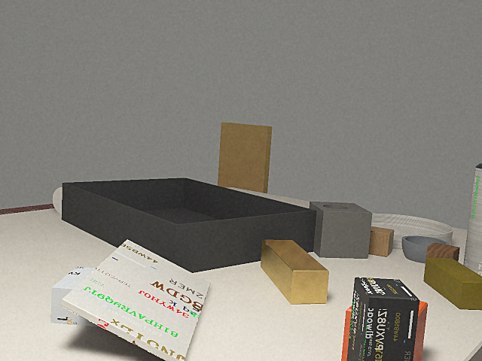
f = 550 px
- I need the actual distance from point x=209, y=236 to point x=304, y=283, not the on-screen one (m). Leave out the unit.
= 0.13
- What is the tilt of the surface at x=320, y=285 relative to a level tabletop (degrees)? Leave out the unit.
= 90
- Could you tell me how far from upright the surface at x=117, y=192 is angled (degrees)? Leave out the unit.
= 0
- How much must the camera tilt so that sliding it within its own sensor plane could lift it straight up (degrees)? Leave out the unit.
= 8
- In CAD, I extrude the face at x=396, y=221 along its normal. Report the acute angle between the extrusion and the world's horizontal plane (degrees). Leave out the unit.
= 4
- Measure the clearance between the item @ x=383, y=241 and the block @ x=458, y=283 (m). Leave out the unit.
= 0.10
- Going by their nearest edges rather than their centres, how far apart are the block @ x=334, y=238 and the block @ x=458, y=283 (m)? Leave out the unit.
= 0.09
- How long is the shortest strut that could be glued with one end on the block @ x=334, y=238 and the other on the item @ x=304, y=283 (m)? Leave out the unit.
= 0.07
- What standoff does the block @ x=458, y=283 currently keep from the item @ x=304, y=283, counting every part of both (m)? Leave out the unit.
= 0.13
